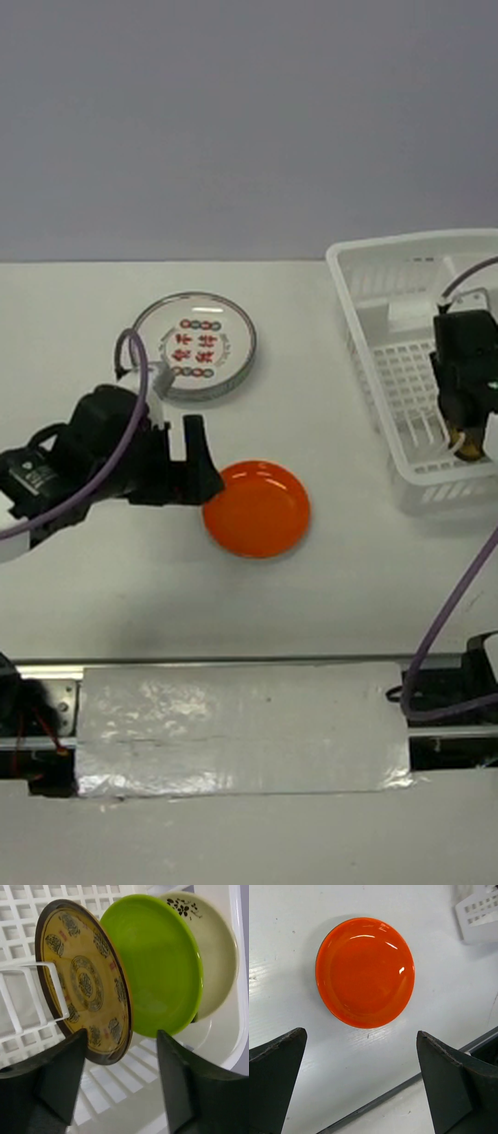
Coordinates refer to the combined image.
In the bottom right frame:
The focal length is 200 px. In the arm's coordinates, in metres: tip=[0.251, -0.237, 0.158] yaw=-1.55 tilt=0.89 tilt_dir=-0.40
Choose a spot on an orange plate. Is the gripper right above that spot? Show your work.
Orange plate: at (365, 972)
Spot straight below the gripper: (316, 1014)
Gap right in the image ≈ 0.068 m
Gap up in the image ≈ 0.059 m
Image right, in the arm's axes = (cos(yaw), sin(yaw)) = (cos(-1.55), sin(-1.55)) = (0.021, -1.000)
Image up, in the arm's axes = (-sin(yaw), cos(yaw)) = (1.000, 0.021)
Move = gap right · image right + gap up · image up = 0.068 · (0.021, -1.000) + 0.059 · (1.000, 0.021) = (0.060, -0.067) m
Goal = tip + move = (0.251, -0.237) + (0.060, -0.067) = (0.311, -0.304) m
Distance to move = √(0.060² + (-0.067)²) = 0.090 m
Lined up (within 0.02 m)? 0.090 ≥ 0.02, so no
